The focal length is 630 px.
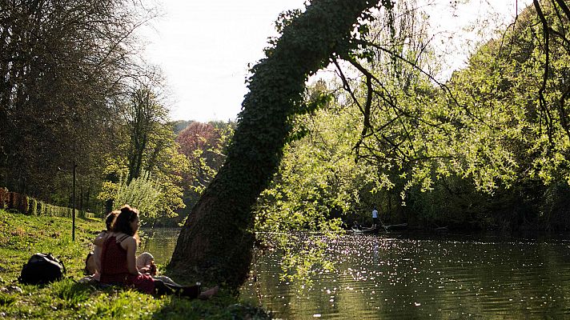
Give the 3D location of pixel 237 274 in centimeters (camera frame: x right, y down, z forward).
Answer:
(-71, 171, 930)

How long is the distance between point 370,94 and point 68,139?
1099cm

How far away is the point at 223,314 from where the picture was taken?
6.78 metres

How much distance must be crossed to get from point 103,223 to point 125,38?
1371 centimetres

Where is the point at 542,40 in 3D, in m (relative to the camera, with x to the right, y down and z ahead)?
(5.69, -2.65, 13.86)

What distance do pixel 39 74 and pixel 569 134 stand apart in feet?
43.5

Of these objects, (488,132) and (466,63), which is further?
(466,63)

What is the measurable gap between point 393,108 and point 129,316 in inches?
309

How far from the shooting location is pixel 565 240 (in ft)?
82.0

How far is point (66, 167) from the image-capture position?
2462 cm

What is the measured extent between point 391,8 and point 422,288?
669 centimetres

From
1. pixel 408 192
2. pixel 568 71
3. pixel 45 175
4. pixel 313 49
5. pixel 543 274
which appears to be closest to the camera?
pixel 313 49

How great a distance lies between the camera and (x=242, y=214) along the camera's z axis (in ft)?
30.6

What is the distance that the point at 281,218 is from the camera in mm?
10359

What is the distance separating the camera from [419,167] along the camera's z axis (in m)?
12.8

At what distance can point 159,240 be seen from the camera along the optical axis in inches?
1283

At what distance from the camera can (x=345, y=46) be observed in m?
9.98

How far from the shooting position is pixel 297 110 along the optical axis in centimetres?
991

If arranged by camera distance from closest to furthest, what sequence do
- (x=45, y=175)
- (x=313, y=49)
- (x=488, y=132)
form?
(x=313, y=49) → (x=488, y=132) → (x=45, y=175)

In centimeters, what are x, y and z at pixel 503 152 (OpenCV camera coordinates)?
(450, -16, 1289)

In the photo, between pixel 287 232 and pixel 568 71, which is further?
pixel 568 71

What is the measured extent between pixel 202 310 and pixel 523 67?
32.2ft
